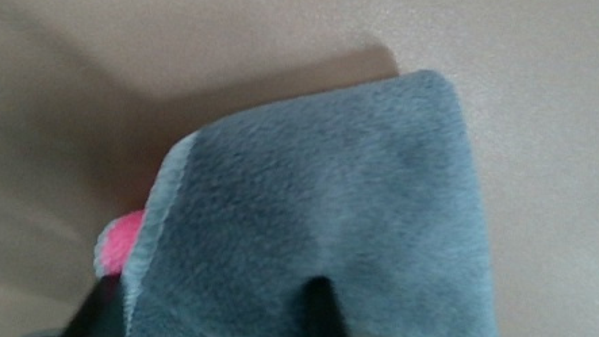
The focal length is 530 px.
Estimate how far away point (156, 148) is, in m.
0.150
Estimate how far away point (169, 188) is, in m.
0.140
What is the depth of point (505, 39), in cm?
16.7
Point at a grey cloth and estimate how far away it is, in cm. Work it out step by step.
Pixel: (348, 186)
Opposite edges: (123, 273), (481, 216)
Size in pixels = sqrt((481 - 123)^2 + (273 - 216)^2) = 363 px
True size: about 10.9 cm
Depth = focal length * true size / size in pixels = 530 * 10.9 / 363 = 15.9 cm
